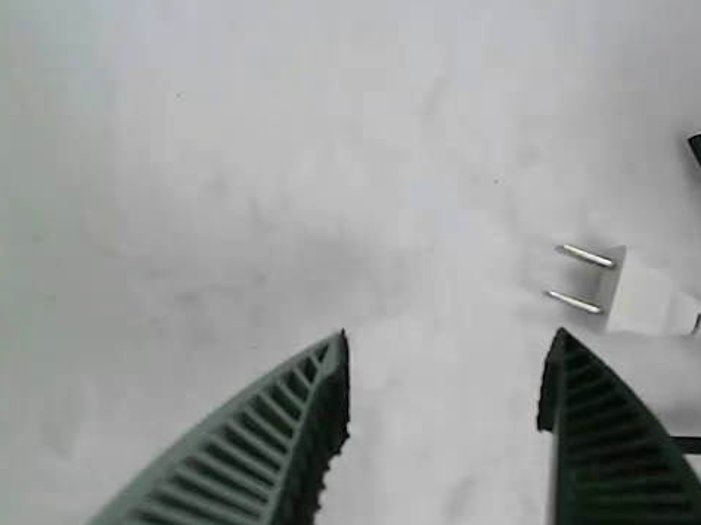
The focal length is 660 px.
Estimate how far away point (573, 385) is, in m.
0.114
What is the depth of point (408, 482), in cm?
18.1
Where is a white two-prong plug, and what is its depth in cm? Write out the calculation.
Position in the image: (638, 300)
Opposite edges: (630, 332), (664, 275)
Size in pixels = sqrt((664 - 630)^2 + (332 - 275)^2) = 66 px
Physical size ≈ 1.8 cm
Depth = focal length * physical size / size in pixels = 660 * 1.8 / 66 = 18.0 cm
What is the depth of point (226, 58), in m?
0.202
